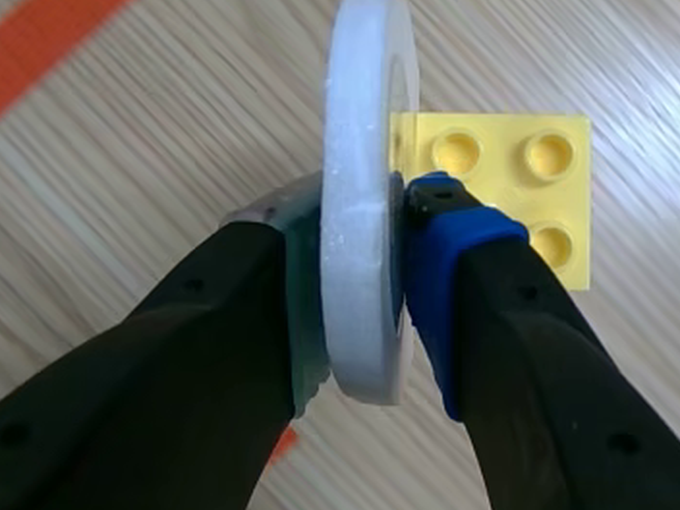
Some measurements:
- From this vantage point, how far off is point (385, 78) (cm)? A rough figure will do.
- about 10cm
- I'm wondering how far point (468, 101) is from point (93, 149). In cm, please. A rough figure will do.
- about 10cm
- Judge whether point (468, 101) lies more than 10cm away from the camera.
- yes
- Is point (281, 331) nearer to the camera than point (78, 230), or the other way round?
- point (281, 331)
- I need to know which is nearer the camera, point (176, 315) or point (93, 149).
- point (176, 315)
